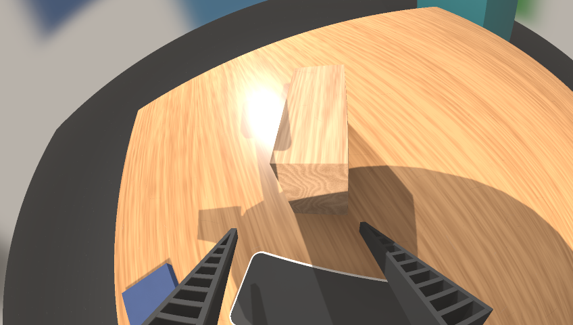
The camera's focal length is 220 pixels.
claw alignment to the block at column 314, row 142: Right: 0.8 cm; up: 7.4 cm
the phone at column 311, row 296 in-plane fingertip correction: Right: 0.8 cm; down: 4.4 cm
gripper line-up move for the spot at pixel column 416, row 46: Right: 25.8 cm; up: 24.2 cm
alignment offset from the gripper axis to the tile at column 148, row 294: Left: 15.8 cm; down: 8.2 cm
three-part gripper move to the spot at pixel column 275, row 250: Left: 2.1 cm; down: 2.8 cm; forward: 1.3 cm
wrist-cam end effector alignment to the spot at pixel column 125, row 273: Left: 21.4 cm; down: 8.8 cm
